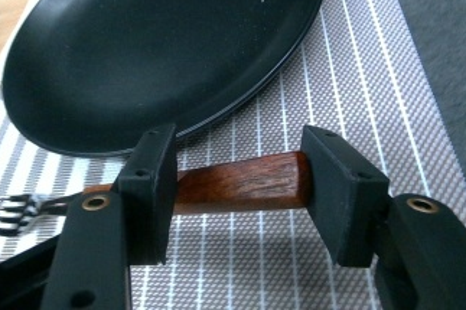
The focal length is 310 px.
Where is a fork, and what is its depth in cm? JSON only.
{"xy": [2, 217], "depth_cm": 18.3}
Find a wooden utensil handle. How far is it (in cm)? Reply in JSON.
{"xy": [261, 183], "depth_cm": 9.2}
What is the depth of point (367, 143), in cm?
13.5
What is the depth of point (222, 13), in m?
0.195
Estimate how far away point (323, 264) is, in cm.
11.9
